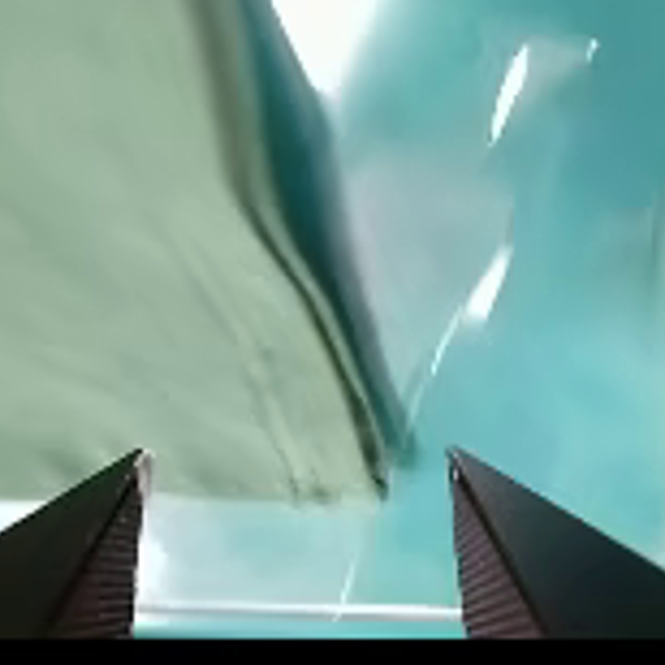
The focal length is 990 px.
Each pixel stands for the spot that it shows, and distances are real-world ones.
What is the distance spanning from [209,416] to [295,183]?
9.1cm

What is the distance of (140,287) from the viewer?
241 mm

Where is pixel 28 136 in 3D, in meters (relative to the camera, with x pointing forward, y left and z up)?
(0.213, 0.067, 0.043)

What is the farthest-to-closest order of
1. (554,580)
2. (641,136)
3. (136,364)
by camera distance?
1. (136,364)
2. (641,136)
3. (554,580)

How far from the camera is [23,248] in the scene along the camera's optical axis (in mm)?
239

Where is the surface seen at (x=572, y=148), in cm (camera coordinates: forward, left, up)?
(18.9, -4.4, 3.4)

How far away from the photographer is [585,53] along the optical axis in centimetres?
17.5

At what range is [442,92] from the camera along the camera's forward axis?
0.186 metres

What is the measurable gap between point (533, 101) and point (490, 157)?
0.015m

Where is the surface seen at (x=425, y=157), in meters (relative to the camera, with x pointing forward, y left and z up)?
(0.196, -0.018, 0.034)

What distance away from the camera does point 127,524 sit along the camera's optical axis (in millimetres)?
150

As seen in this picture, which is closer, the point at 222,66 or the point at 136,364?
the point at 222,66

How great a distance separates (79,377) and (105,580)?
0.461ft

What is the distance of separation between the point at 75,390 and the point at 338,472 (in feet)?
0.259

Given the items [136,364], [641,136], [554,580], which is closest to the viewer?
[554,580]

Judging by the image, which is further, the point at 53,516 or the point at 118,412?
the point at 118,412

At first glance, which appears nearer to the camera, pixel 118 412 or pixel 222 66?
pixel 222 66

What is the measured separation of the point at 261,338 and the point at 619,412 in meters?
0.086

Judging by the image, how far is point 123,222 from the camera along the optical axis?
0.742 ft

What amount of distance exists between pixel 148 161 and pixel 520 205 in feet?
0.257

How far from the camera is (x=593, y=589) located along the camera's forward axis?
4.54 inches

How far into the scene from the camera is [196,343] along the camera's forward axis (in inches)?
9.92

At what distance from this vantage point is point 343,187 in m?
0.206
